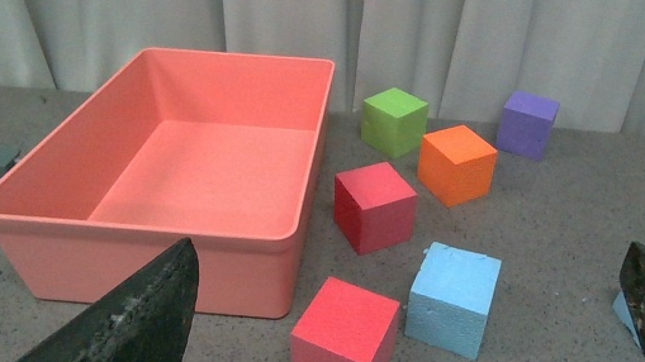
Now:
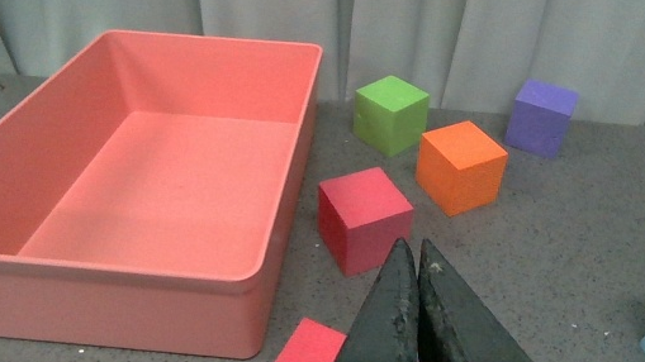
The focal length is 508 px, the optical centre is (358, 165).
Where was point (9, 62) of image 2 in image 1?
[50, 78]
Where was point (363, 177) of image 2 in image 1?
[373, 170]
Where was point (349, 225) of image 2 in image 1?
[362, 207]
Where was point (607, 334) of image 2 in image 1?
[584, 300]
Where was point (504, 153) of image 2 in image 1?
[496, 151]
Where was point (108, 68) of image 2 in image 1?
[145, 81]
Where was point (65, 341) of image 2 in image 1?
hidden
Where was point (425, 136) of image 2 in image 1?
[425, 137]
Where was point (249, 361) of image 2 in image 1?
[279, 320]
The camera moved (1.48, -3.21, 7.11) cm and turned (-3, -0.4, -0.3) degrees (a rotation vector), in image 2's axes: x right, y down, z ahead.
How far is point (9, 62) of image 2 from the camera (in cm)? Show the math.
In image 1: (50, 78)
Lens distortion: small
With the camera's turn undone = (50, 78) rotated by (3, 0.4, 0.3) degrees = (52, 49)
Parallax in x = 52 - 9 = 43 px
Pixels from centre = 52 - 358 = -306 px
Depth = (focal length × move right - pixels from centre × move ahead) / parallax = (508 × 1.48 - (-306) × 7.11) / 43 = (751.84 - (-2175.66)) / 43 = 2927.5 / 43 = 68.1 cm
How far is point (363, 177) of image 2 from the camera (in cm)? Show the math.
In image 1: (373, 170)
Lens distortion: small
With the camera's turn undone = (373, 170) rotated by (3, 0.4, 0.3) degrees = (377, 143)
Parallax in y = 143 - 177 = -34 px
Pixels from centre = 143 - 165 = -22 px
Depth = (focal length × move down - pixels from centre × move ahead) / parallax = (508 × (-3.21) - (-22) × 7.11) / (-34) = (-1630.68 - (-156.42)) / (-34) = -1474.26 / (-34) = 43.4 cm
